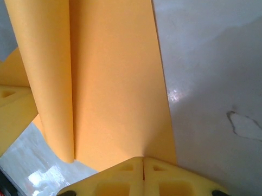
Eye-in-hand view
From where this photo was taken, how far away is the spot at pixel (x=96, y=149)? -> Roughly 11.9 cm from the viewpoint.
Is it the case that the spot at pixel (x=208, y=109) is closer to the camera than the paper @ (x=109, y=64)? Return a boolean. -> True
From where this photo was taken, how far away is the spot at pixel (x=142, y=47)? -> Looks like 7.0 cm.
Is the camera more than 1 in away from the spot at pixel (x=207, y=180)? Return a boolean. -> True
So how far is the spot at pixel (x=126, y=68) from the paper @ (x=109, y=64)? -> approx 0.9 cm
